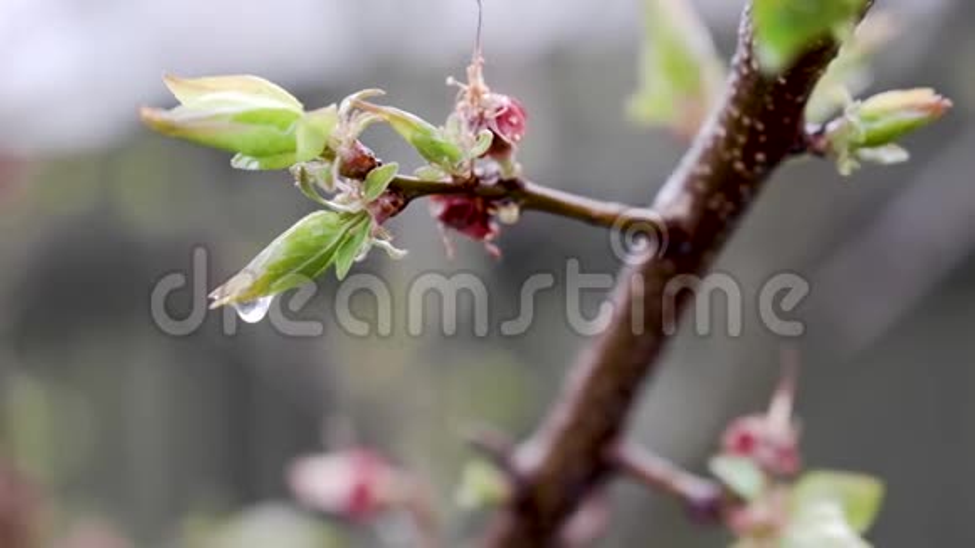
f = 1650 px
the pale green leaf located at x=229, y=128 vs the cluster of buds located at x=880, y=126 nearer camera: The pale green leaf.
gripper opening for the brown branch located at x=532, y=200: 0.2 centimetres.
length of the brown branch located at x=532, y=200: 2.4 centimetres.
